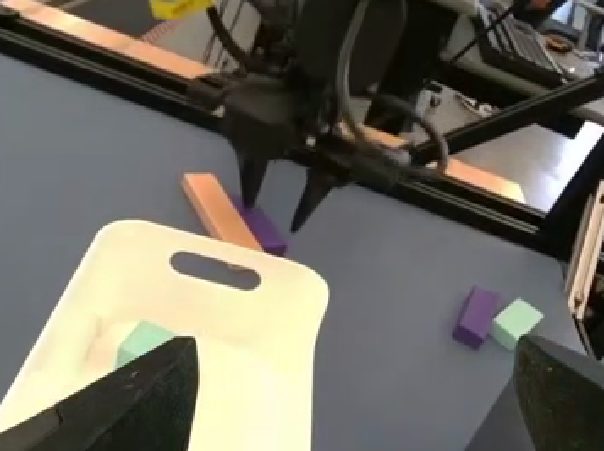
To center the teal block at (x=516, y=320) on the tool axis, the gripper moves 17.9 centimetres to the right and 15.1 centimetres down.
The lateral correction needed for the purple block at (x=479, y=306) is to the right.
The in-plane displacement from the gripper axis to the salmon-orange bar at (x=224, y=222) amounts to 8.1 centimetres to the left and 6.2 centimetres down.
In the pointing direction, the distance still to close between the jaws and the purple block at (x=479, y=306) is 35.8 centimetres.
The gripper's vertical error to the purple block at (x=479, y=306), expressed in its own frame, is 13.9 centimetres down.
